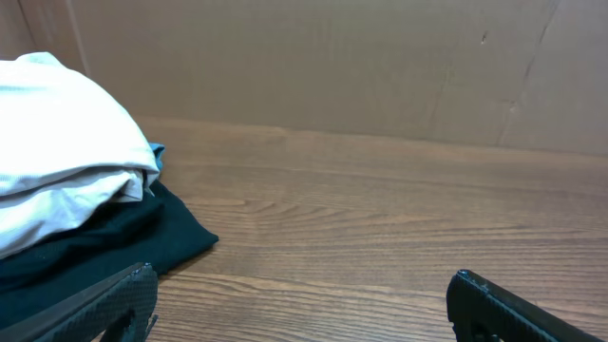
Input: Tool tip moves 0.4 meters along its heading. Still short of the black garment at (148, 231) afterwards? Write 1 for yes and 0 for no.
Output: 0
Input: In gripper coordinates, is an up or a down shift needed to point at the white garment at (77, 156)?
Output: down
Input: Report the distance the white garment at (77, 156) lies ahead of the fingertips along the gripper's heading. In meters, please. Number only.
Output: 0.150
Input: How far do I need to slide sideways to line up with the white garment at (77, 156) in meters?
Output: left: 0.179
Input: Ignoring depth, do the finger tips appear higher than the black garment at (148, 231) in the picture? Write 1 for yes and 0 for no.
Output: 0
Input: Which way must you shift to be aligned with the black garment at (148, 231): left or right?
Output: left
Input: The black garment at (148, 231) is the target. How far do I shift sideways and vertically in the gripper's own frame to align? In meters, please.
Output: left: 0.149 and down: 0.107
